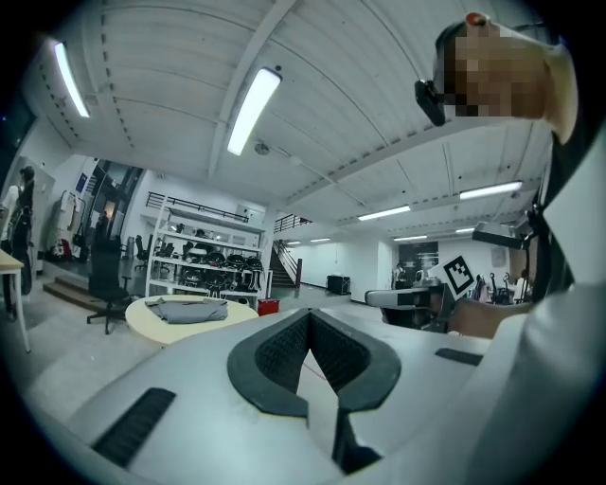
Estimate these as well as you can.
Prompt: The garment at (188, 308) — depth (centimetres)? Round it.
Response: Close to 82 centimetres.

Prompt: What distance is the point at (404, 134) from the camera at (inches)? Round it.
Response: Maybe 53 inches.

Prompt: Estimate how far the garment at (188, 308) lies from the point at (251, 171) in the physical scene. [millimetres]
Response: 2548 millimetres or so.

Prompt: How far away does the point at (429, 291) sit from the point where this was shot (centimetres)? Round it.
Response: About 18 centimetres from the camera.

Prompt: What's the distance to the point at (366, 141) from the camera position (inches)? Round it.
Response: It's roughly 64 inches from the lens.

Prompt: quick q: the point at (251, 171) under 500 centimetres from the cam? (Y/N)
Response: Y

